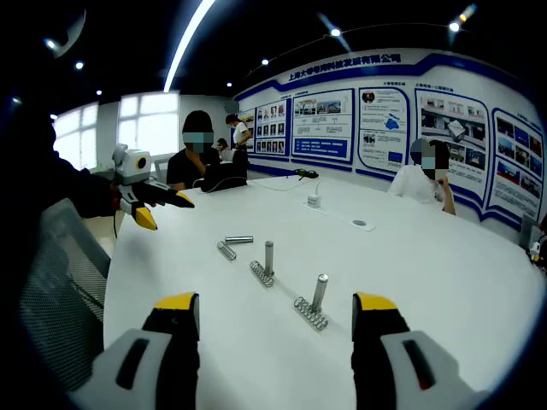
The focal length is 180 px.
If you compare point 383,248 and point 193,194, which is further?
point 193,194

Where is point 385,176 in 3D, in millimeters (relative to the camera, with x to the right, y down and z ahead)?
(1318, -420, 1856)

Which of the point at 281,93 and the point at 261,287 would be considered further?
the point at 281,93

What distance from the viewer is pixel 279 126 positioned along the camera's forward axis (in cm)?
312.6

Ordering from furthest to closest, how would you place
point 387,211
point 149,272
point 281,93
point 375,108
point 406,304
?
point 281,93 > point 375,108 > point 387,211 > point 149,272 > point 406,304

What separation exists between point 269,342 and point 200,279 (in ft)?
0.475

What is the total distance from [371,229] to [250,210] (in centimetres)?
34.9

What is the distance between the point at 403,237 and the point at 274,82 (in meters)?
3.706

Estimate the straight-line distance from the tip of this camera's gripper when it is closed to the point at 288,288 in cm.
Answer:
12.5

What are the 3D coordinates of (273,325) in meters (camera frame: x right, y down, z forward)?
(-0.004, 0.132, 0.178)

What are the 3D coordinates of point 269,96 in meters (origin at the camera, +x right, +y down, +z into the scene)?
(-0.138, -2.339, 3.154)

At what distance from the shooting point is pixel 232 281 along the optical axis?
24.8 cm

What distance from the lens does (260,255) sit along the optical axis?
0.318 m

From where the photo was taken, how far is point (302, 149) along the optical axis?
2.812 meters

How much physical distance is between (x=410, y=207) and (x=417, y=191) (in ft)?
1.411

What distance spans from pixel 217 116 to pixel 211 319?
528.4 cm

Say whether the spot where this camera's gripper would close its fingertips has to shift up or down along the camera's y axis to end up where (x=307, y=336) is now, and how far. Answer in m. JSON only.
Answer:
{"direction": "down", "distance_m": 0.077}

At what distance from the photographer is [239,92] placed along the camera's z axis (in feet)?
13.149

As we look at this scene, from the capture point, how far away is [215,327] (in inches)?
6.58

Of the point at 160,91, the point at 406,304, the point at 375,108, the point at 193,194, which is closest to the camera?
the point at 406,304

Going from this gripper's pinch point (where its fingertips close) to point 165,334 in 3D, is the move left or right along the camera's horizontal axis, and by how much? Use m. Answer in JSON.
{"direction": "left", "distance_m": 0.048}

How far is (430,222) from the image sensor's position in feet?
1.593

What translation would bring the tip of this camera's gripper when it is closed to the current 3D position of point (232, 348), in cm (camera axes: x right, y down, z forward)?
(-5.0, 8.1, 1.7)

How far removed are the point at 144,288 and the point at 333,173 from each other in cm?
258.3

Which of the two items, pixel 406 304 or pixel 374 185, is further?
pixel 374 185

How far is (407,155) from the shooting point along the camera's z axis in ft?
5.131

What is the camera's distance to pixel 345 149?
2.206 metres
